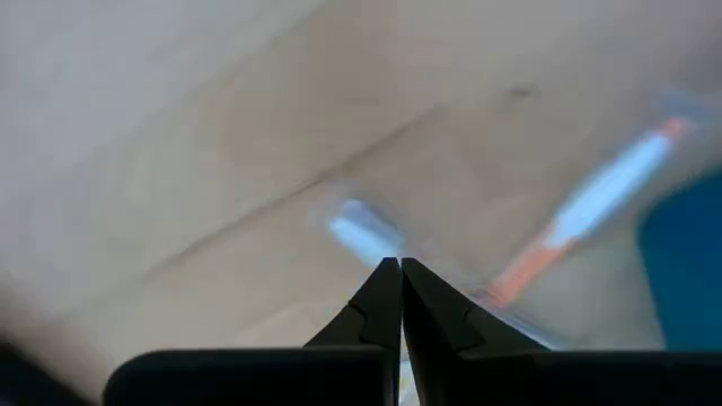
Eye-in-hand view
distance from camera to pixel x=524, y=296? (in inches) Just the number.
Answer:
6.7
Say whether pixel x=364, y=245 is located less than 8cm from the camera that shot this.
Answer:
no
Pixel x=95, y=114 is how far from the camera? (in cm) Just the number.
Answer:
11.7
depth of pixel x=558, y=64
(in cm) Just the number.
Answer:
12.7
